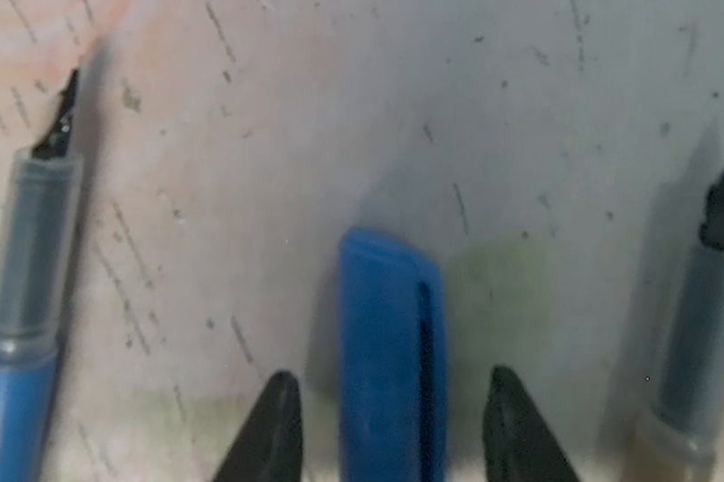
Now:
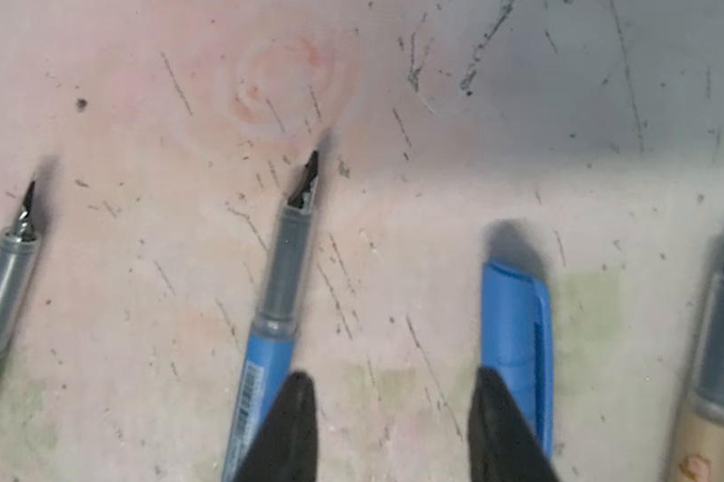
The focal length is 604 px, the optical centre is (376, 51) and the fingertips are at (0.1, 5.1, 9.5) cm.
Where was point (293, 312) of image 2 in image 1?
[46, 321]
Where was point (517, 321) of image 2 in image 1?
[396, 319]
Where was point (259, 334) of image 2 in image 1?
out of view
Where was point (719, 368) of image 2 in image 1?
[691, 379]
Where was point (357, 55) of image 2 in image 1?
out of view
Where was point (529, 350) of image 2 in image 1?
[413, 360]
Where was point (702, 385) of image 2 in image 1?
[667, 404]
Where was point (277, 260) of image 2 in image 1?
[13, 244]
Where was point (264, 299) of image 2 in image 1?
out of view
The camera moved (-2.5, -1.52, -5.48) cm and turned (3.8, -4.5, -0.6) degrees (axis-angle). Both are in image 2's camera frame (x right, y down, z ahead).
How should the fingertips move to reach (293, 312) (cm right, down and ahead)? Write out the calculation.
In image 1: (46, 321)
Lens distortion: small
Without the rotation = (46, 321) rotated by (-3.8, 4.5, 0.6) degrees = (93, 355)
Shift in x = 93 - 293 = -200 px
Pixels from centre = 93 - 376 = -283 px
Depth = (focal length * move right - pixels from centre * move ahead) / shift = (604 * (-2.5) - (-283) * (-5.48)) / (-200) = (-1510 - 1550.84) / (-200) = -3060.84 / (-200) = 15.3 cm
Right of the camera: about -2.1 cm
Down from the camera: about 6.2 cm
From the fingertips = (right, down, depth) - fingertips = (-2.1, 6.2, 15.3) - (0.1, 5.1, 9.5) = (-2.2, 1.1, 5.8) cm
Between the fingers? no
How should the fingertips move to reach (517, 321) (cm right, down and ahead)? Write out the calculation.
In image 1: (396, 319)
Lens distortion: small
Without the rotation = (396, 319) rotated by (-3.8, 4.5, 0.6) degrees = (442, 371)
Shift in x = 442 - 517 = -75 px
Pixels from centre = 442 - 376 = 66 px
Depth = (focal length * move right - pixels from centre * move ahead) / shift = (604 * (-2.5) - 66 * (-5.48)) / (-75) = (-1510 - (-361.68)) / (-75) = -1148.32 / (-75) = 15.3 cm
Right of the camera: about 3.5 cm
Down from the camera: about 6.4 cm
From the fingertips = (right, down, depth) - fingertips = (3.5, 6.4, 15.3) - (0.1, 5.1, 9.5) = (3.4, 1.3, 5.8) cm
Between the fingers? no
